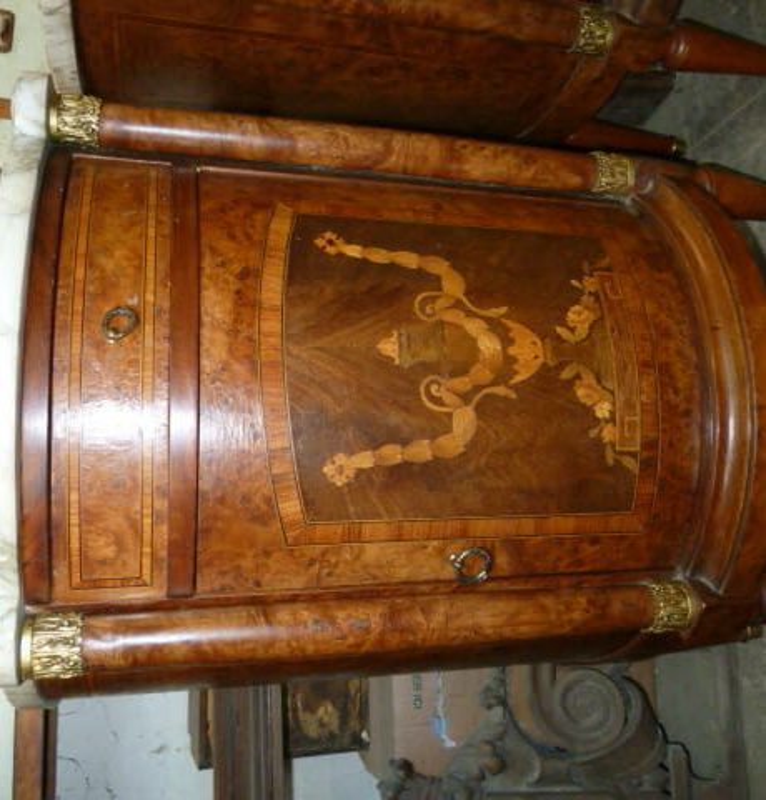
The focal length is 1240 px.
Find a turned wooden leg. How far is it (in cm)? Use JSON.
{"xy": [623, 139], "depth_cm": 157.8}
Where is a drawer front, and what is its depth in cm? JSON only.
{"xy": [112, 379], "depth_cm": 114.4}
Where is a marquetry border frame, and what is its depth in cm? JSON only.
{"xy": [422, 525], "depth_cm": 119.6}
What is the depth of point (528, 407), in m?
1.233
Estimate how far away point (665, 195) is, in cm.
137.4
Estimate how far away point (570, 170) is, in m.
1.374
